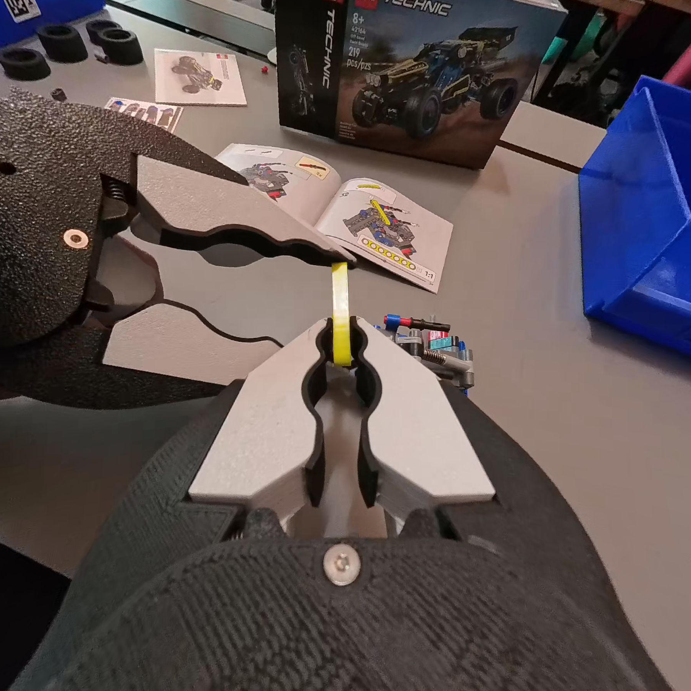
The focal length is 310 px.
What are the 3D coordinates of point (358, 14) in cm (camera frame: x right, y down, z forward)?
(1.2, -30.2, 28.6)

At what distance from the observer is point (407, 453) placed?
0.072 metres

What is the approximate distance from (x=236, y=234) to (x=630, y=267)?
300 millimetres

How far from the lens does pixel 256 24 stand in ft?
1.718

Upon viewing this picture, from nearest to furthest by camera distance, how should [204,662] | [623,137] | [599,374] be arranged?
[204,662] → [599,374] → [623,137]

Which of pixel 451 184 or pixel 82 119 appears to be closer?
pixel 82 119

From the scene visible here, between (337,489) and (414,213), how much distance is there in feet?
0.895

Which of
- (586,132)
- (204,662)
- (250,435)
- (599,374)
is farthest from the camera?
(586,132)

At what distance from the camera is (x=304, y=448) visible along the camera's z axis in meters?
0.073

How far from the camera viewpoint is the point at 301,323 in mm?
247

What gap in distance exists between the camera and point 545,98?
159.9cm

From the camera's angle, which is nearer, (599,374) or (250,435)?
(250,435)

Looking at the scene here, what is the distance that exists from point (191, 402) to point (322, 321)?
13.2cm

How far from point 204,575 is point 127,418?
18.5 centimetres

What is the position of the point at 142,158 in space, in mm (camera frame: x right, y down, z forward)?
(-72, -67, 111)

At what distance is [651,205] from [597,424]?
181 mm

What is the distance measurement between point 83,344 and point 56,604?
14.5 cm

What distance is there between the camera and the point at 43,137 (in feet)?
0.306

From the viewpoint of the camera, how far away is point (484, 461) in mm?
71

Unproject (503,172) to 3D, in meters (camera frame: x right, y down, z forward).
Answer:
(0.205, -0.223, 0.406)

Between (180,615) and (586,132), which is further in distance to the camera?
(586,132)

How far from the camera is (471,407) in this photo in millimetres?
85

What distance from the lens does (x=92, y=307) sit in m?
0.102
